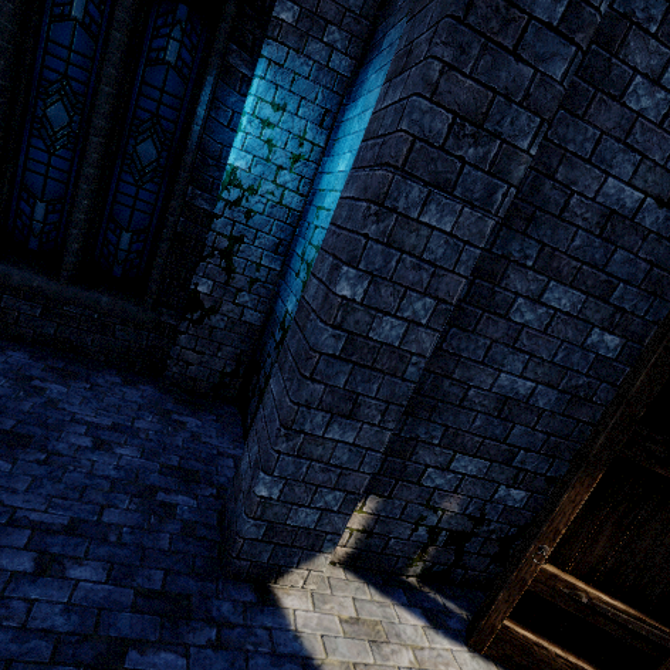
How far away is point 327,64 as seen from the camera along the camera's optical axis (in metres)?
5.15

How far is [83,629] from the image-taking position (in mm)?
2426

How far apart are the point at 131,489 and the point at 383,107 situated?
11.5ft

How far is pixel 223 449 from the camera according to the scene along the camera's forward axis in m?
4.90

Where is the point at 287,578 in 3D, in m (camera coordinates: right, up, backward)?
(-0.37, -1.89, -3.36)

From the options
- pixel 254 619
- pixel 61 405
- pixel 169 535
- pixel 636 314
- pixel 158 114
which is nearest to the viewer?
pixel 254 619

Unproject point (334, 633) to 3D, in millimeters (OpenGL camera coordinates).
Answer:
(-9, -2178, -3140)

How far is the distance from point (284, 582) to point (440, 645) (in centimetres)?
133

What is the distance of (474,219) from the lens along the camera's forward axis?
9.34 feet

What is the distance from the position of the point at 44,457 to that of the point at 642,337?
16.5 feet

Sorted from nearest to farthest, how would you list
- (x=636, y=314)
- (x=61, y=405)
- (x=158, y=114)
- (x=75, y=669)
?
1. (x=75, y=669)
2. (x=636, y=314)
3. (x=61, y=405)
4. (x=158, y=114)

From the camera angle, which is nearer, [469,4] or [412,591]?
[469,4]

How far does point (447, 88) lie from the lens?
102 inches

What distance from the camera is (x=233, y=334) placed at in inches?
227

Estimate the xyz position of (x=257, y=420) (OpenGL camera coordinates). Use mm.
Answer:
(-636, -709, -3607)

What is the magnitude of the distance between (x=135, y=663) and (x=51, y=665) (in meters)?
0.43

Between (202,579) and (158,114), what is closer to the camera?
(202,579)

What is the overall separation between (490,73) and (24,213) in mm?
5326

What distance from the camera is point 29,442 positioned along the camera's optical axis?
12.3 ft

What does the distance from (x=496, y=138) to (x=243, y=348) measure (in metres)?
3.97

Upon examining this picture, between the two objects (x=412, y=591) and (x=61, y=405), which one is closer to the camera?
(x=412, y=591)

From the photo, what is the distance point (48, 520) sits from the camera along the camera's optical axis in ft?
10.0

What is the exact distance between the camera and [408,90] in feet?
8.89
